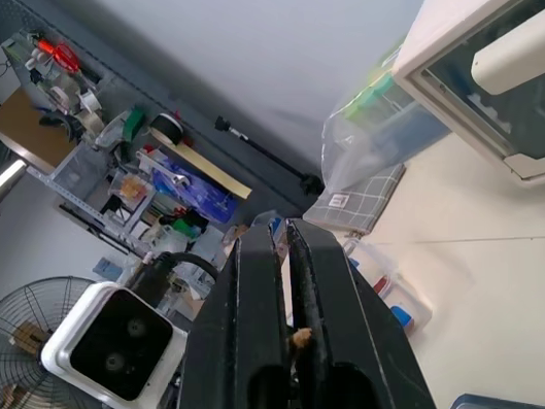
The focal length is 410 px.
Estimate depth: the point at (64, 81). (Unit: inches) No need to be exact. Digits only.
58
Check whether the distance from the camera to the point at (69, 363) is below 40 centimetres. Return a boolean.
true
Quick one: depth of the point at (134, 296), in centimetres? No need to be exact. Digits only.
21
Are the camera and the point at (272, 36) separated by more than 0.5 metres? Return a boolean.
true
